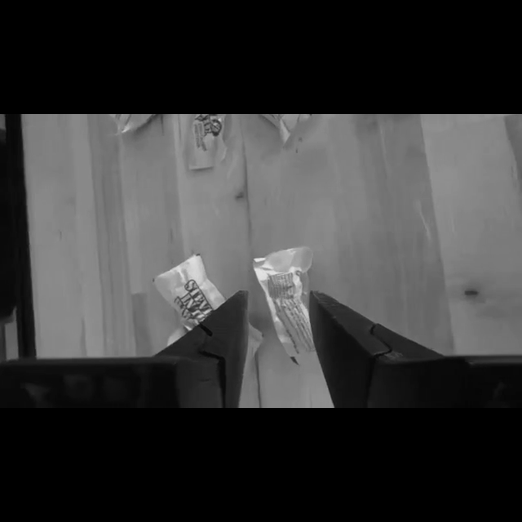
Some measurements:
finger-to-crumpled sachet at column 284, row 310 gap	2 cm
